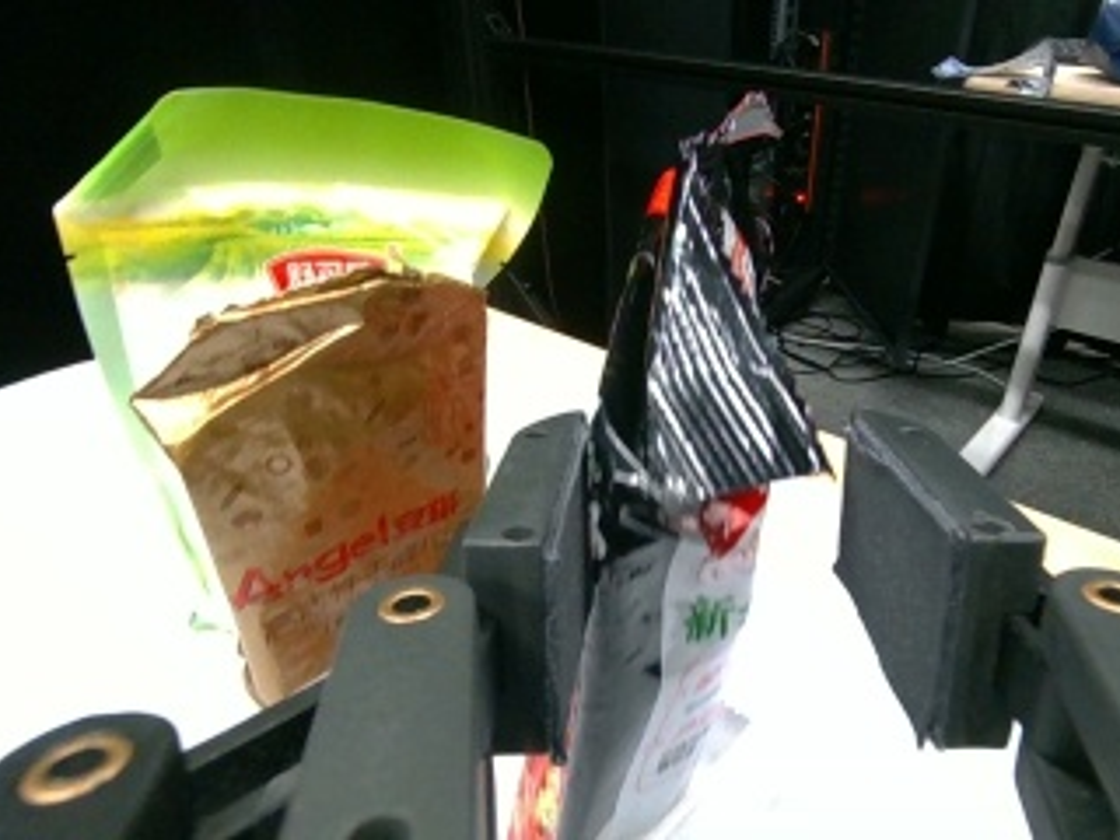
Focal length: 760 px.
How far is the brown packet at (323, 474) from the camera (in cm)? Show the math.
True span ≈ 7.4 cm
Endpoints: (206, 524), (480, 408)
Span in the image = √((480 − 206)² + (524 − 408)²) = 298 px
Distance from the camera = focal length × true span / span in the image = 760 × 7.4 / 298 = 18.9 cm
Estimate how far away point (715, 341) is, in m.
0.086
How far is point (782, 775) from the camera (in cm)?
26.2
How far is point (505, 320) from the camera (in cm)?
58.1
